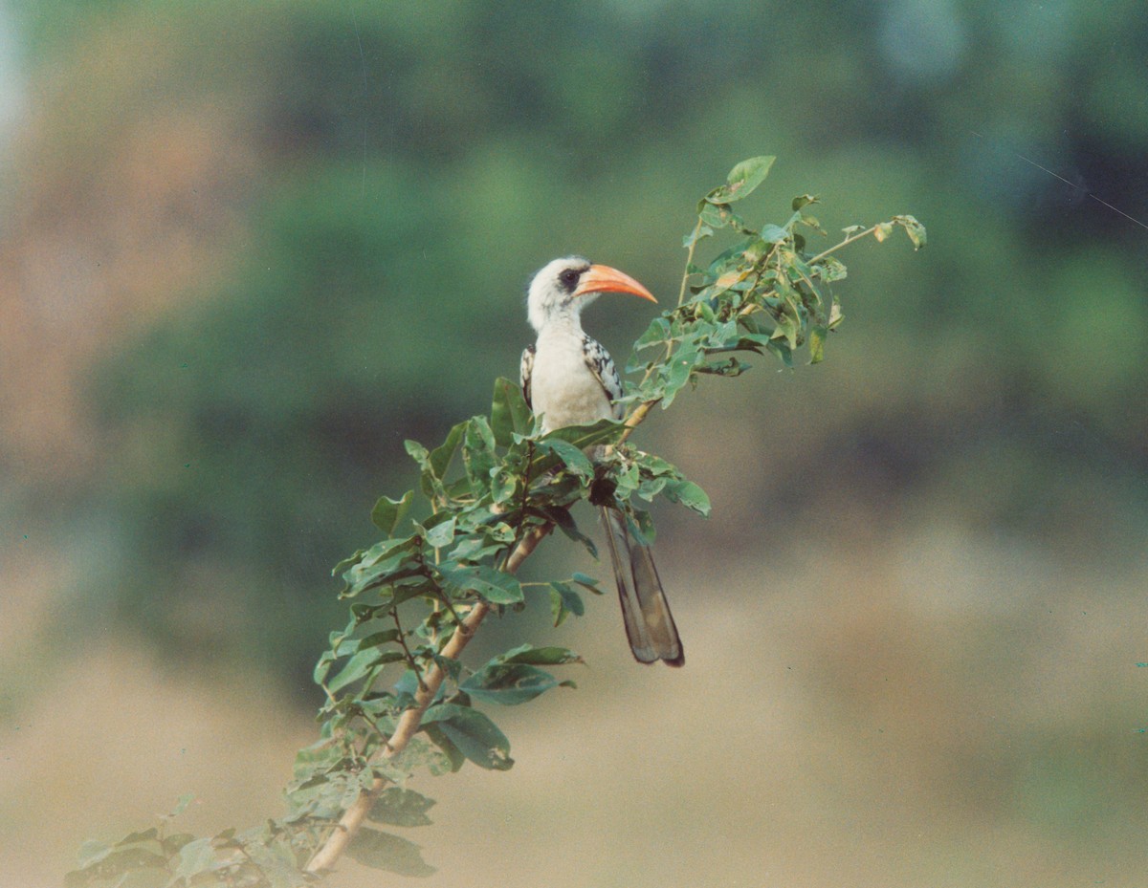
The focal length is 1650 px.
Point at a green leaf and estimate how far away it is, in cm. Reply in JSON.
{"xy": [507, 682], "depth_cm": 128.8}
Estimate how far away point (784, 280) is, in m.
1.250
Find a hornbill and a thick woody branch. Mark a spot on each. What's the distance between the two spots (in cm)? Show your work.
Hornbill: at (586, 400), depth ≈ 165.9 cm
Thick woody branch: at (412, 718), depth ≈ 124.1 cm
Difference in the image plane ≈ 28.4 cm
Depth difference = 165.9 - 124.1 = 41.8 cm
Total distance = √(difference in the image plane² + depth difference²) = √(28.4² + 41.8²) = 50.5 cm
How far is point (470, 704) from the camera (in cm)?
128.2
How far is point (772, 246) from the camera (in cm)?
126.3
